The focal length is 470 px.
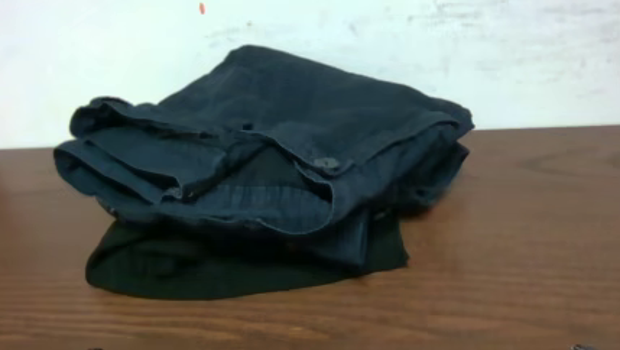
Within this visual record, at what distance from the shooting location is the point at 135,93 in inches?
24.68

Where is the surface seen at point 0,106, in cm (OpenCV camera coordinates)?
(-41.3, -9.1, 65.8)

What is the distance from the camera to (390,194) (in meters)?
0.349

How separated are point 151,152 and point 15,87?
0.419 meters

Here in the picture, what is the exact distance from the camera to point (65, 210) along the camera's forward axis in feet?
1.686

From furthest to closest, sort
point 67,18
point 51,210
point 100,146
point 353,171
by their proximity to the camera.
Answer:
point 67,18 > point 51,210 > point 100,146 > point 353,171

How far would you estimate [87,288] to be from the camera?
39.1 cm

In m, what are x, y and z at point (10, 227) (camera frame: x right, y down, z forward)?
(-0.303, 0.054, 0.491)

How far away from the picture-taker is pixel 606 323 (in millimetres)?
300

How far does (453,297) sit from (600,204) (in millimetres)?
199

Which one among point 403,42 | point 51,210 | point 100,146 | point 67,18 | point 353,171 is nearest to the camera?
point 353,171

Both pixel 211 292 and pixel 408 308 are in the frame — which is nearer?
pixel 408 308

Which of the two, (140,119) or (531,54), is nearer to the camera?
(140,119)

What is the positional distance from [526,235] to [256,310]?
23.9cm

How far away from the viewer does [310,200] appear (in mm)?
304

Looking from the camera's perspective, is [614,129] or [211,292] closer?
[211,292]

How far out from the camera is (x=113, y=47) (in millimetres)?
602

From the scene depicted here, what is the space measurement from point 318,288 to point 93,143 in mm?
201

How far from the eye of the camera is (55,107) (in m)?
0.649

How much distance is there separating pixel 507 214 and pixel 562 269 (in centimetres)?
8.3

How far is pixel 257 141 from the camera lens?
0.335m

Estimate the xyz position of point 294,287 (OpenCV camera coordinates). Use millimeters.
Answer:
(-12, 88, 365)

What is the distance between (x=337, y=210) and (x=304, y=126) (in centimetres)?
9.6
